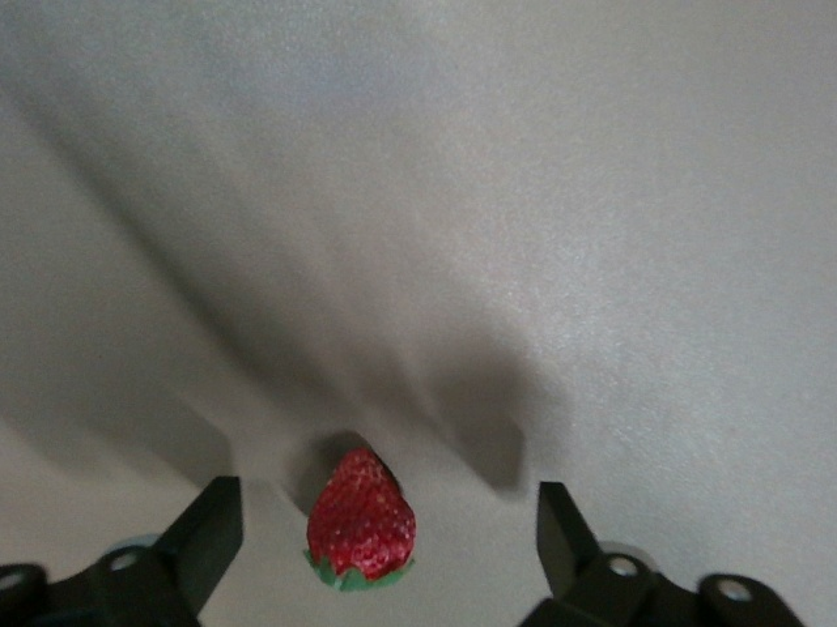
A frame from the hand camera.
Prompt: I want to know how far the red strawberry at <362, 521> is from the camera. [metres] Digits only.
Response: 0.130

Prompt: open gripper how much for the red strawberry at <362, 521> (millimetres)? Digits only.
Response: 29

